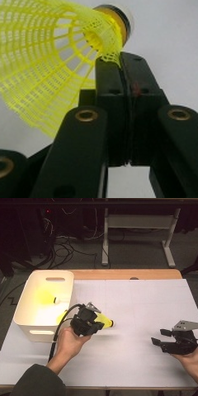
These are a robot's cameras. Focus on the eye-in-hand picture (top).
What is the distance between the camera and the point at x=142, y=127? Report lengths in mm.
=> Its depth is about 90 millimetres.
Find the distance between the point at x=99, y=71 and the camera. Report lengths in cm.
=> The camera is 10.8 centimetres from the point at x=99, y=71.
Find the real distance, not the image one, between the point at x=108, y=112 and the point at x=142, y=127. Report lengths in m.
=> Roughly 0.013 metres in a straight line.
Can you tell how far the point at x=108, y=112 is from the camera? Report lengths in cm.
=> It's about 9.0 centimetres away.
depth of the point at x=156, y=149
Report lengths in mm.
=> It's about 85 millimetres away.
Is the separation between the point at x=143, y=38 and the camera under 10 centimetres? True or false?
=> False
